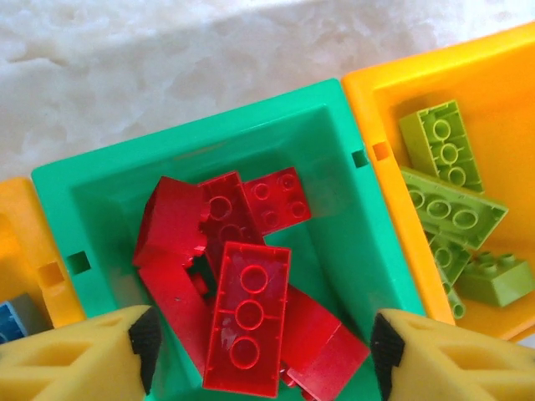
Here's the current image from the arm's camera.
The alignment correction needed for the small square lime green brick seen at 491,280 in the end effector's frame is 14 centimetres to the right and 6 centimetres down.
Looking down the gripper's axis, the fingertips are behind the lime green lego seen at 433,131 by 14 centimetres.
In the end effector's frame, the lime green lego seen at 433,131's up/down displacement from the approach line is 2 centimetres up.
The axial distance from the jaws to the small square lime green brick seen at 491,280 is 9 centimetres.
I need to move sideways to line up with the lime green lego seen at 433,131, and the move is 11 centimetres to the right.
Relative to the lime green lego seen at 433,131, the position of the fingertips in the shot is lower.
